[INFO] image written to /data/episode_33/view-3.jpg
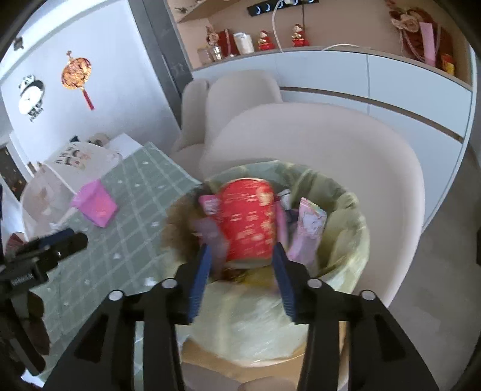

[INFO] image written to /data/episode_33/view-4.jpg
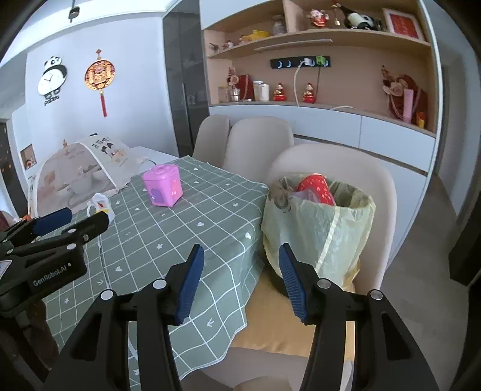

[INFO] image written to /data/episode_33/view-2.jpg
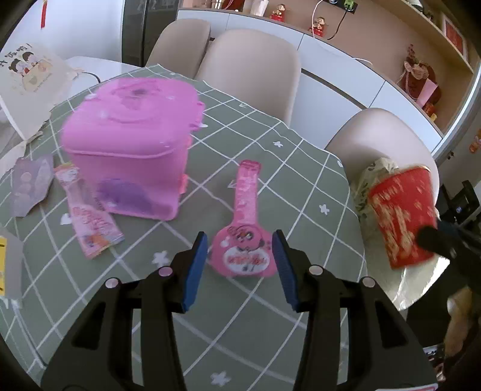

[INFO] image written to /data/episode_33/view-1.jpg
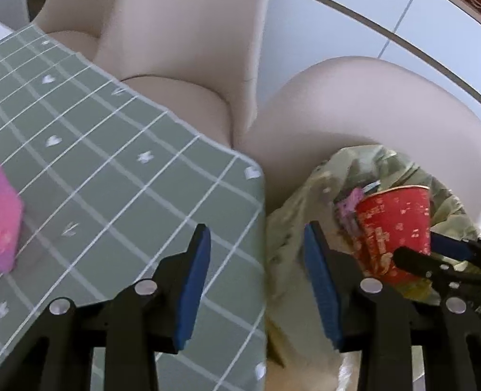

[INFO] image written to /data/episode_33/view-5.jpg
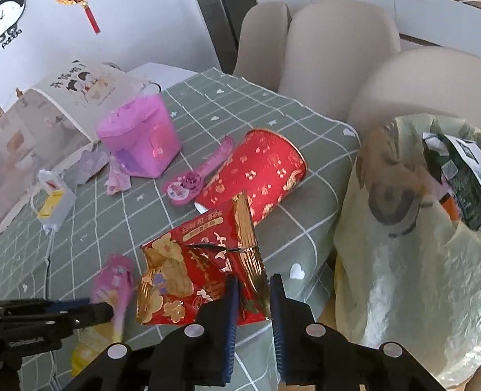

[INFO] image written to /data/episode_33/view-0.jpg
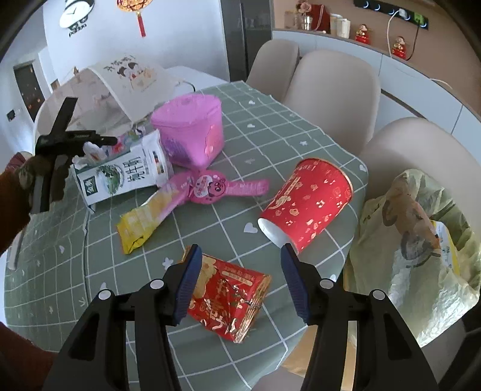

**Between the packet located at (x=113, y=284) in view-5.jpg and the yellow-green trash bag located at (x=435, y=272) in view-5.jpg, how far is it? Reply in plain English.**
Straight line: 248 millimetres.

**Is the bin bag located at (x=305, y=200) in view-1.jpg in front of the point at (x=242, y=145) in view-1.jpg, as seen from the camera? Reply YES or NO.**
YES

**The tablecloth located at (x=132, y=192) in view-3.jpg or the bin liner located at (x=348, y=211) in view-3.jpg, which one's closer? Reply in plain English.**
The bin liner, I think.

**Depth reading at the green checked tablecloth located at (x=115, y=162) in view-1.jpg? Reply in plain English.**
Approximately 262 millimetres.

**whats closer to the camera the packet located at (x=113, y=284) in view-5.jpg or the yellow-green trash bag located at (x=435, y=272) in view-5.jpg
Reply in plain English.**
That would be the yellow-green trash bag.

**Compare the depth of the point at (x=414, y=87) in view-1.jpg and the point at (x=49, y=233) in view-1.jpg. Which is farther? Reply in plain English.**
Probably the point at (x=414, y=87) in view-1.jpg.

